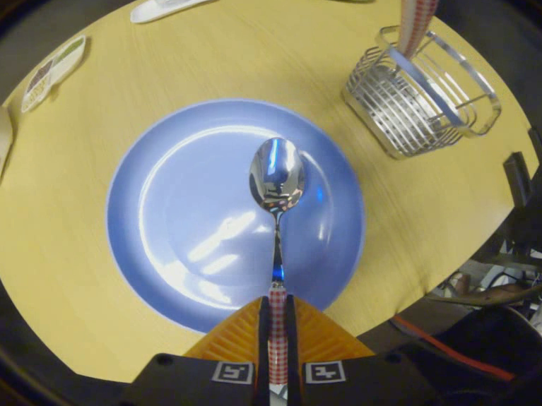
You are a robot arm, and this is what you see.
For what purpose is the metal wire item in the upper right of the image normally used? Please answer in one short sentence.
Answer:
It is normally used to hold cutlery or utensils.
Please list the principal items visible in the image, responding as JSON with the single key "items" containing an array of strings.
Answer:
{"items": ["spoon with a red-and-white checkered handle", "blue plate", "metal wire holder", "light yellow tabletop", "gripper"]}
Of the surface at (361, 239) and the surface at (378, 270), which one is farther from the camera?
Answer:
the surface at (378, 270)
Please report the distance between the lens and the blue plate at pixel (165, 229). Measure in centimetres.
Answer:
17.2 centimetres
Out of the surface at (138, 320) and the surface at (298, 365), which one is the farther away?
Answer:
the surface at (138, 320)
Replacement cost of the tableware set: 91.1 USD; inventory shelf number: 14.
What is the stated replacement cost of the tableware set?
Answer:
91.1 USD
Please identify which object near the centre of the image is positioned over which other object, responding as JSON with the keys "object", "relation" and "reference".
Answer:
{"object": "spoon", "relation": "over", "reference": "blue plate"}
